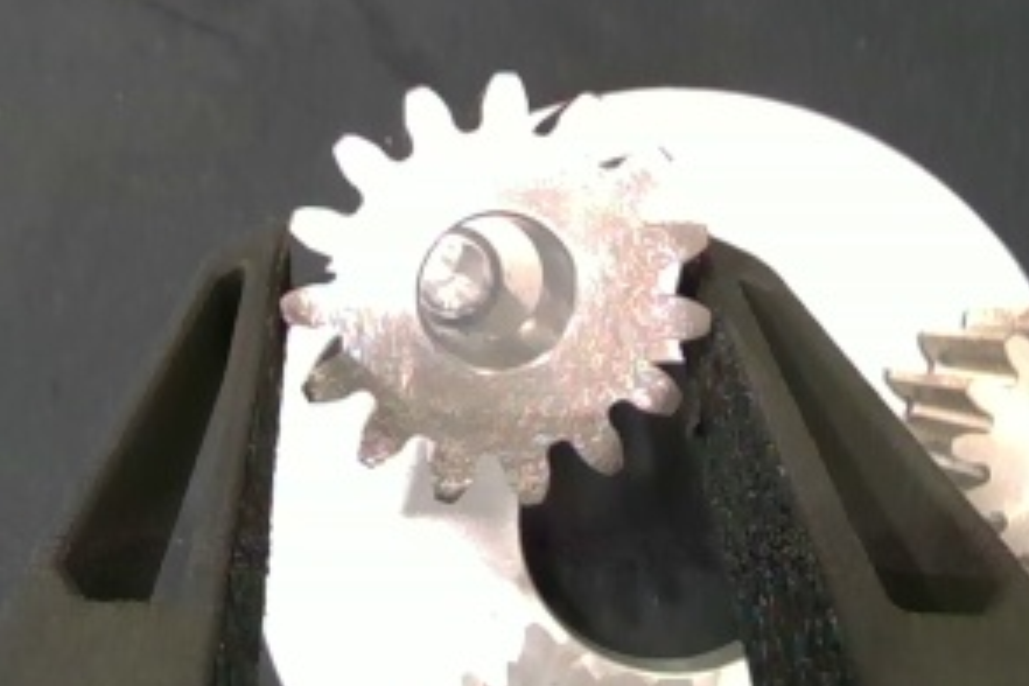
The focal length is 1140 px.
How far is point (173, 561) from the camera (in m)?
0.086
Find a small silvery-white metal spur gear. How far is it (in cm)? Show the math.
Position in the image: (502, 306)
Opposite edges: (495, 78), (495, 460)
Size in pixels = 460 − 78 = 382 px
Actual size ≈ 3.6 cm
Depth = focal length × actual size / size in pixels = 1140 × 3.6 / 382 = 10.7 cm
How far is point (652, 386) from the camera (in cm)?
10.8
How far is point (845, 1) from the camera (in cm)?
19.4
